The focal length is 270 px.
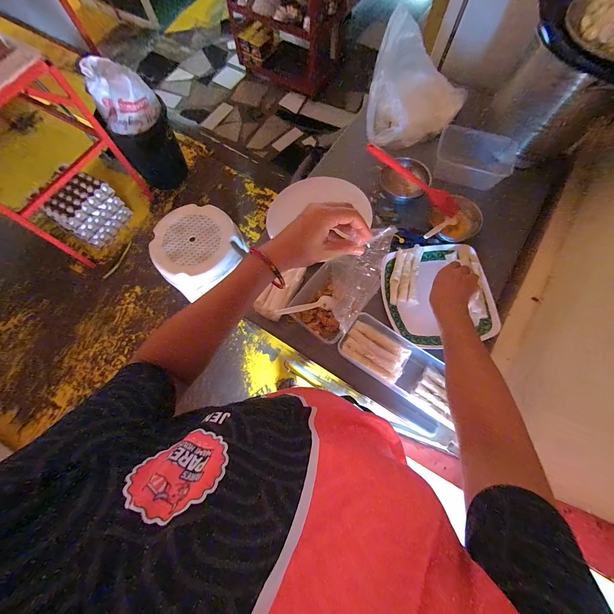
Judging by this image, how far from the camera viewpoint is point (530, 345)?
21.51 inches

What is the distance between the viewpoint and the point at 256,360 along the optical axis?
4.502 ft

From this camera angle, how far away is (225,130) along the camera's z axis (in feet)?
6.37

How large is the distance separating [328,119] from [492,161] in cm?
166.1

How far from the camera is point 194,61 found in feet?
6.82

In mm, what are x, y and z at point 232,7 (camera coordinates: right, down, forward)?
(-472, -1897, 1735)

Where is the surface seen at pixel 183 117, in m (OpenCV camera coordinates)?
(-0.953, -1.462, 2.106)

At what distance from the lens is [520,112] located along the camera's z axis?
0.61m

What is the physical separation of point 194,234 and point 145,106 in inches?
31.30

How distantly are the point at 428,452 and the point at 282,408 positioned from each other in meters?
0.57

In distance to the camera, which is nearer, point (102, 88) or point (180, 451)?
point (180, 451)

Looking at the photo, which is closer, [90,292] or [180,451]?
[180,451]

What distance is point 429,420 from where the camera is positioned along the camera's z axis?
0.52 m

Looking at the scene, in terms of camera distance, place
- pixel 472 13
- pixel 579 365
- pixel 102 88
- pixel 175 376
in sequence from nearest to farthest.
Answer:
pixel 175 376 → pixel 579 365 → pixel 472 13 → pixel 102 88

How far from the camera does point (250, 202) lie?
1679 millimetres

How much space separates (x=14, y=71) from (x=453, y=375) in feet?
5.18

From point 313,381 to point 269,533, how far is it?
3.833ft

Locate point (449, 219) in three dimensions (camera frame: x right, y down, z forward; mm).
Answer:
(318, -195, 612)

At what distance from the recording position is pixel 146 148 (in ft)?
4.58

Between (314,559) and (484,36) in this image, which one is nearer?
(314,559)

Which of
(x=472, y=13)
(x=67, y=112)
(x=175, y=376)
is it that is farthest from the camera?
(x=67, y=112)

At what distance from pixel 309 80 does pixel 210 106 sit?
82.6cm

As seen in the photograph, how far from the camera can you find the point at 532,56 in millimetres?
554
